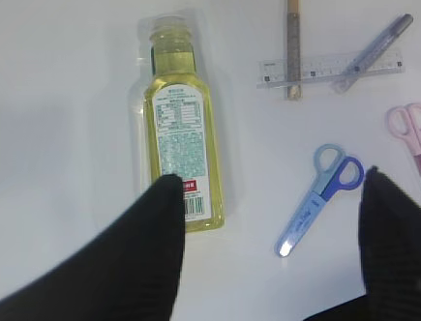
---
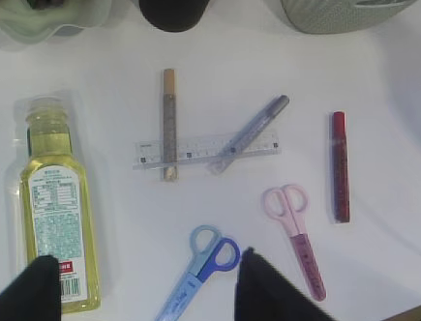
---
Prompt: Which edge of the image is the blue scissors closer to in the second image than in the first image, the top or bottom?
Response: bottom

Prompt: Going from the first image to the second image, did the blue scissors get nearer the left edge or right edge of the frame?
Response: left edge

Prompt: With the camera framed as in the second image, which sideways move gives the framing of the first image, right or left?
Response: left

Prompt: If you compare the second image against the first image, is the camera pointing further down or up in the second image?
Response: up

